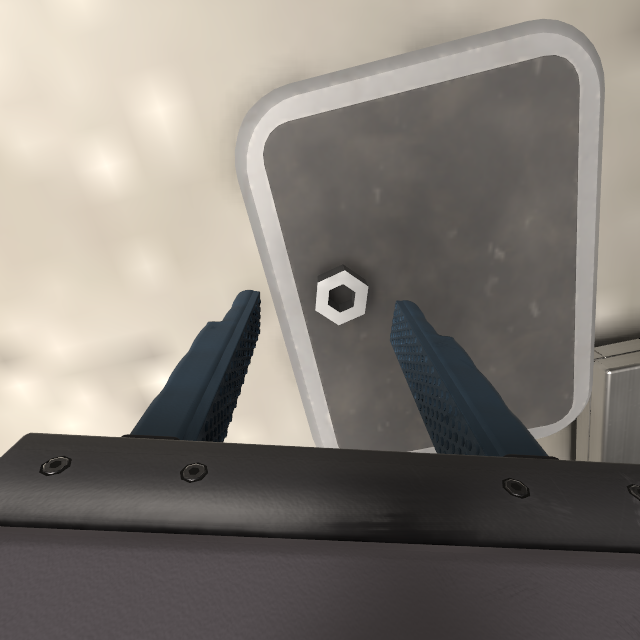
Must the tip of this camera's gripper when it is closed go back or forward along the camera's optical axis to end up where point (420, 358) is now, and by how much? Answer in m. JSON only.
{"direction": "back", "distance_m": 0.055}

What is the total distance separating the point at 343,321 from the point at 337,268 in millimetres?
36

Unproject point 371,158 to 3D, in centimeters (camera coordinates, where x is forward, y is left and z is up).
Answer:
(23.8, -3.2, 9.9)

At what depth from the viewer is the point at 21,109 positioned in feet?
1.377

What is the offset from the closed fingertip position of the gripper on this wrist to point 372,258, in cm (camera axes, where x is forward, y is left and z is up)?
(5.3, -3.2, 3.9)

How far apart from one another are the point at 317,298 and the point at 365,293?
31mm

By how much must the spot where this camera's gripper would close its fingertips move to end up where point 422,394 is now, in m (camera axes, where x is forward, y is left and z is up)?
(-0.059, -0.036, -0.031)

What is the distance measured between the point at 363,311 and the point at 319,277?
0.122 feet

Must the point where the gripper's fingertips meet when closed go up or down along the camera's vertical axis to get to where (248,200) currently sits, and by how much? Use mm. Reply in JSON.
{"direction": "up", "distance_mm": 75}

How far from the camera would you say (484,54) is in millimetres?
219

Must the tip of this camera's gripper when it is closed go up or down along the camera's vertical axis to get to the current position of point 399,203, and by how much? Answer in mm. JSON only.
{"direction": "up", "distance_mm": 73}

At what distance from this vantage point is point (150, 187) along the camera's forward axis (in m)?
0.451

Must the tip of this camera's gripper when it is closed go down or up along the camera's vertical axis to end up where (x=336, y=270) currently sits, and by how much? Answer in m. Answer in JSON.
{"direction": "up", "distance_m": 0.031}

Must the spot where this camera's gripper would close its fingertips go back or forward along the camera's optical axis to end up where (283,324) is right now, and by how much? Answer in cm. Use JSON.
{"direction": "forward", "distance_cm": 7.6}

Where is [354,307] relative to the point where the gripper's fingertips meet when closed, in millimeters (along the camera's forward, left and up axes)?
(49, -19, 6)

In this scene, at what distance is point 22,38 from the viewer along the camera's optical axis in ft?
1.299

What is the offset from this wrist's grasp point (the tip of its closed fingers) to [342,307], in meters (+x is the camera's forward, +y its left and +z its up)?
(0.057, -0.012, 0.007)

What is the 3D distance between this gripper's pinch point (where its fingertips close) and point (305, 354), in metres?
0.086

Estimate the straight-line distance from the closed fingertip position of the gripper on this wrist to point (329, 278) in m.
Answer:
0.048

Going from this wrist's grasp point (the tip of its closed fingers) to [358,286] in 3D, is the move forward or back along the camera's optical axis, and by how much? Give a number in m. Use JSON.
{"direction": "forward", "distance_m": 0.044}
